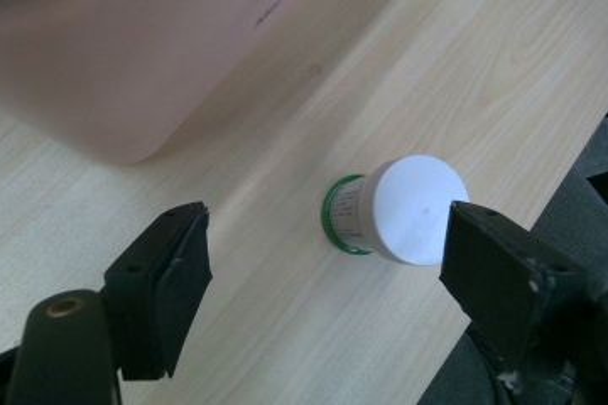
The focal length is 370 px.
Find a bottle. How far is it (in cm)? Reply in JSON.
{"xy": [401, 210], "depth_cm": 12.9}
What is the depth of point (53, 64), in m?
0.07
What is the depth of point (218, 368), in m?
0.16
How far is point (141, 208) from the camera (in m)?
0.16
